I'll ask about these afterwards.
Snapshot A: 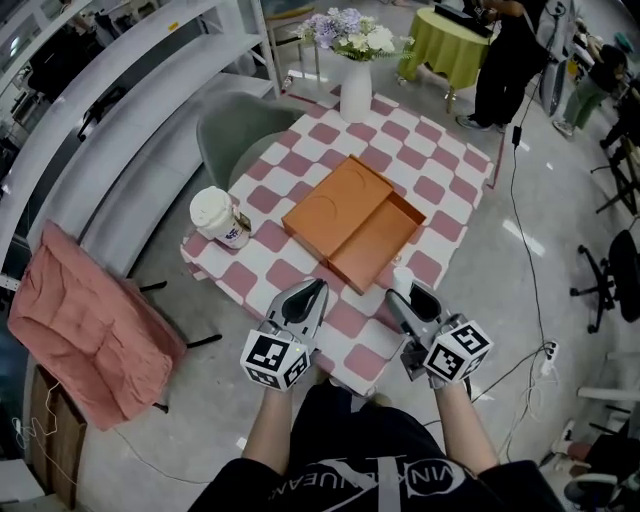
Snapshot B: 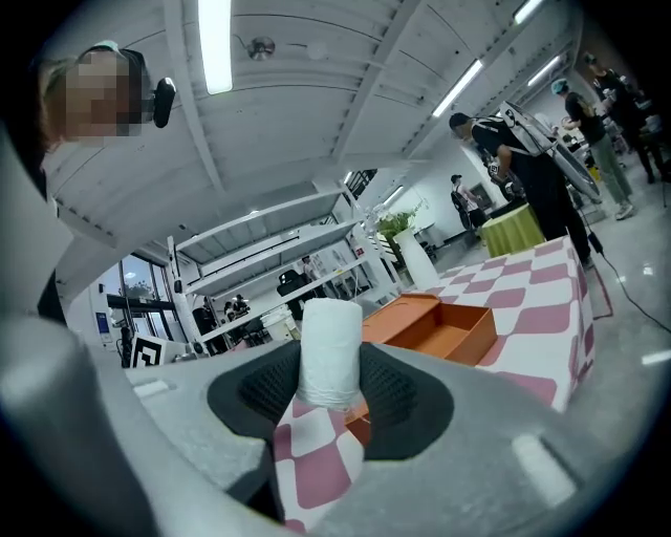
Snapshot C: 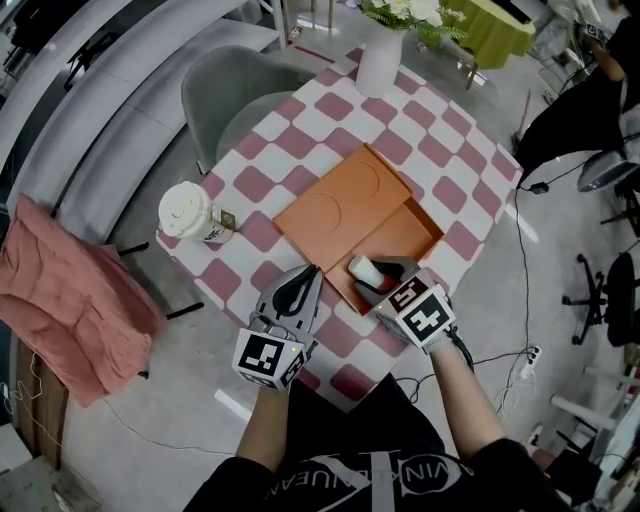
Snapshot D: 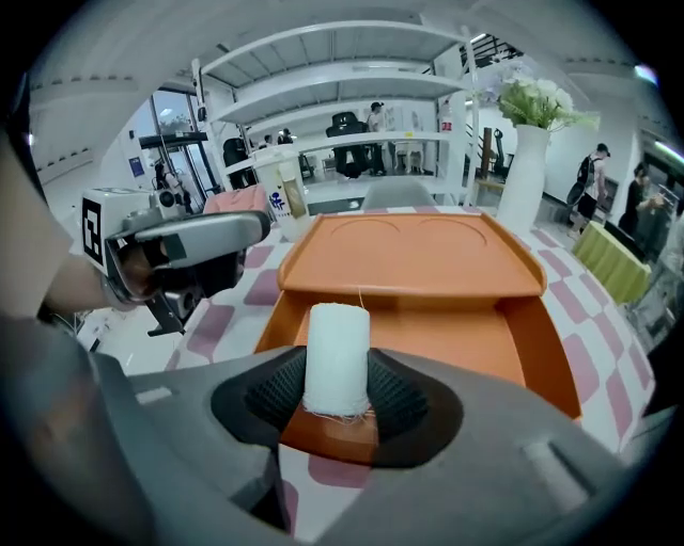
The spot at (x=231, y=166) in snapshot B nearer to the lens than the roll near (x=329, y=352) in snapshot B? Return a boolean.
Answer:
False
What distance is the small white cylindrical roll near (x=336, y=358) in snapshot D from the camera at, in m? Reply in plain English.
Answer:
The estimated depth of the small white cylindrical roll near (x=336, y=358) in snapshot D from the camera is 0.09 m.
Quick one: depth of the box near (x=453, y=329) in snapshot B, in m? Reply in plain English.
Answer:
The distance between the camera and the box near (x=453, y=329) in snapshot B comes out to 0.25 m.
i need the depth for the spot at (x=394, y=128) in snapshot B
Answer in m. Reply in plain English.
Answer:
The photo places the spot at (x=394, y=128) in snapshot B at a depth of 2.34 m.
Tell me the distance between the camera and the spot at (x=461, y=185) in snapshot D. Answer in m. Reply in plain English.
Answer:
The depth at the spot at (x=461, y=185) in snapshot D is 1.36 m.
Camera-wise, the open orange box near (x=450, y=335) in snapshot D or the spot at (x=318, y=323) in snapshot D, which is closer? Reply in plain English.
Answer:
Checking the open orange box near (x=450, y=335) in snapshot D against the spot at (x=318, y=323) in snapshot D, the one with less depth is the spot at (x=318, y=323) in snapshot D.
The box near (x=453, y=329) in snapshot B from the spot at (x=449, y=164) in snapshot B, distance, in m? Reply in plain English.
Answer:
The distance from the box near (x=453, y=329) in snapshot B to the spot at (x=449, y=164) in snapshot B is 4.84 m.
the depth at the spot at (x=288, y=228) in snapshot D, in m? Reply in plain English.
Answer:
From where the picture was taken, the spot at (x=288, y=228) in snapshot D is about 0.32 m away.
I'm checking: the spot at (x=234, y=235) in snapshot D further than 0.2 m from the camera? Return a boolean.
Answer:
False
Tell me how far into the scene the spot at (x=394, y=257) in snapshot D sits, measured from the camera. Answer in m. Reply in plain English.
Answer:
The estimated depth of the spot at (x=394, y=257) in snapshot D from the camera is 0.15 m.
